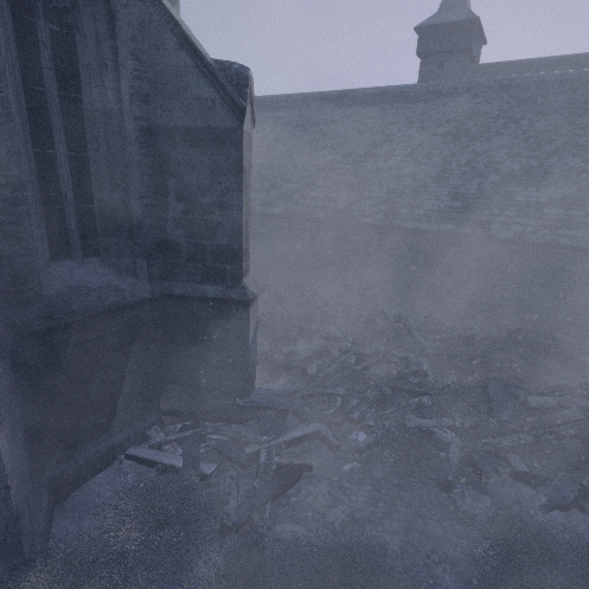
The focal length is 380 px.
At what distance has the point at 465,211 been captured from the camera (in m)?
13.0

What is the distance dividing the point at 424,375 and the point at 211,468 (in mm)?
4650

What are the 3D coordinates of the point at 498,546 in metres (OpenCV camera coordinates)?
(2.35, 2.90, 4.05)

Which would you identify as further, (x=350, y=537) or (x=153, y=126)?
(x=153, y=126)

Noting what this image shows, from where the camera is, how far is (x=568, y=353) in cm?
905

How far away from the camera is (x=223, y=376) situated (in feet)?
20.3

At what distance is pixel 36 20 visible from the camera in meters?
4.48

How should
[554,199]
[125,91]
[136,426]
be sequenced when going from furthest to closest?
[554,199] → [136,426] → [125,91]

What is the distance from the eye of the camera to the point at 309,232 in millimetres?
15983

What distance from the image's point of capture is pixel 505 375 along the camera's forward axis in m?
7.55

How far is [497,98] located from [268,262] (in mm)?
11961

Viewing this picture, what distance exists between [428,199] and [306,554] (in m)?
12.8

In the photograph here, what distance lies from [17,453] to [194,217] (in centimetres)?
351

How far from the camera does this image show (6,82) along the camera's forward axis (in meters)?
3.92

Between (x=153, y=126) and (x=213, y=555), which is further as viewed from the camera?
(x=153, y=126)

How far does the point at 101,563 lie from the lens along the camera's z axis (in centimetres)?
384

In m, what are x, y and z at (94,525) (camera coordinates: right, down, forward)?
(-2.18, 2.54, 4.15)

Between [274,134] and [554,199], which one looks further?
[274,134]

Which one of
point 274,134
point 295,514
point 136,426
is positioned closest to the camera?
point 295,514

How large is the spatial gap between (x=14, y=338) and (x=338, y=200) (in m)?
13.2

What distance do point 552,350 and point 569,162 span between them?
7.40m

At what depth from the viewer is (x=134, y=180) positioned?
5.30m

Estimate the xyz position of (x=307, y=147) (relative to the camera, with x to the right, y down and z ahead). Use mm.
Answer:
(702, -7108, 18945)
